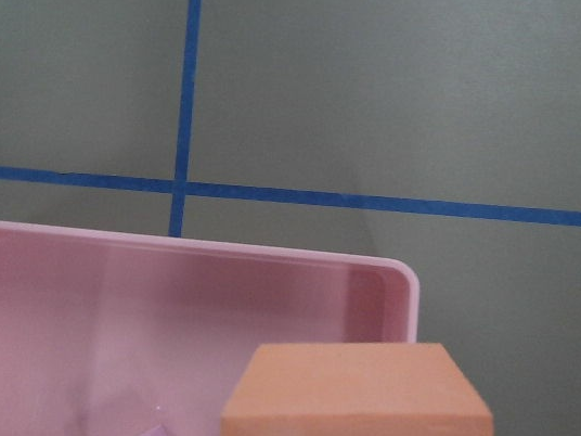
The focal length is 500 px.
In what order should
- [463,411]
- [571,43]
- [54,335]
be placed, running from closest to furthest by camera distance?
[463,411], [571,43], [54,335]

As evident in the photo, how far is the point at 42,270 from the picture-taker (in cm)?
38.6

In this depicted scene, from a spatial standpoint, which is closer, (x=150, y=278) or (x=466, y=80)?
(x=466, y=80)

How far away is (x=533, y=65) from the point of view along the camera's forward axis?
1.129 ft

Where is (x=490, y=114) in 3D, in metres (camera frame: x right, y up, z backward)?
(0.141, 0.073, -0.347)

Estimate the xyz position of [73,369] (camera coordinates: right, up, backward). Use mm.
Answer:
(-160, -112, -378)

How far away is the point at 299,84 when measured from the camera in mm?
368

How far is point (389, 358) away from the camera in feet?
0.41

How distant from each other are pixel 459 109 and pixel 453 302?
13.6cm

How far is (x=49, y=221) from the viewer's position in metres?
0.39

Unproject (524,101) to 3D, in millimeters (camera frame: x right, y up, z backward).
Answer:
(164, 82, -344)

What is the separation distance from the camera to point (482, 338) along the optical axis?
34.1 cm

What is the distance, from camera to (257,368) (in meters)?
0.12

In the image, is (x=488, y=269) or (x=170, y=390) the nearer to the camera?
(x=488, y=269)

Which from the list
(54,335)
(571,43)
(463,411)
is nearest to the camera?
(463,411)

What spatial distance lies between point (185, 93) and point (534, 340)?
1.003 feet

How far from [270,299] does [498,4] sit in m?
0.27

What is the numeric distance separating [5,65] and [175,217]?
0.19m

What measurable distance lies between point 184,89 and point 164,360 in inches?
7.94

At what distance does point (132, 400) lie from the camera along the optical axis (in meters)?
0.37

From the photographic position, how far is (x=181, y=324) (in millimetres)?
368

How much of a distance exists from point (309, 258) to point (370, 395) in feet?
0.50

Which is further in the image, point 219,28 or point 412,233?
point 219,28
